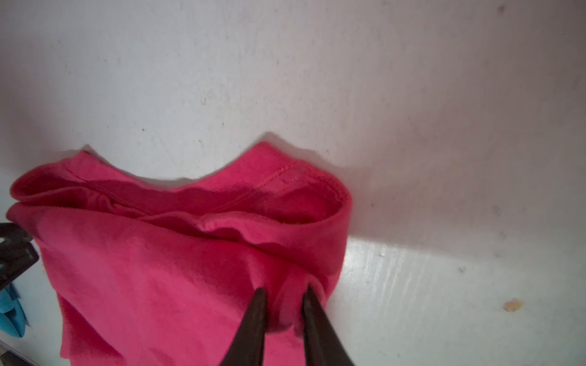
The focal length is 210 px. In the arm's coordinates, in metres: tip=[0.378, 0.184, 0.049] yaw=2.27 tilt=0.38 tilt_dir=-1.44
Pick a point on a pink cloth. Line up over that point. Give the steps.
Pink cloth: at (157, 260)
Where the gripper would land: (283, 297)
Error right in the image ≈ -0.079 m
Error up in the image ≈ 0.000 m
Image right, in the arm's axes = (cos(yaw), sin(yaw)) = (cos(2.27), sin(2.27)) = (-0.644, 0.765)
Image up, in the arm's axes = (-sin(yaw), cos(yaw)) = (-0.765, -0.644)
Move = error right * image right + error up * image up = -0.079 * (-0.644, 0.765) + 0.000 * (-0.765, -0.644) = (0.051, -0.060) m
New position = tip + move = (0.378, 0.184) + (0.051, -0.060) = (0.429, 0.124) m
Distance to move = sqrt(0.051^2 + (-0.060)^2) = 0.079 m
Lined up before moving (within 0.02 m)? 0.079 >= 0.02, so no
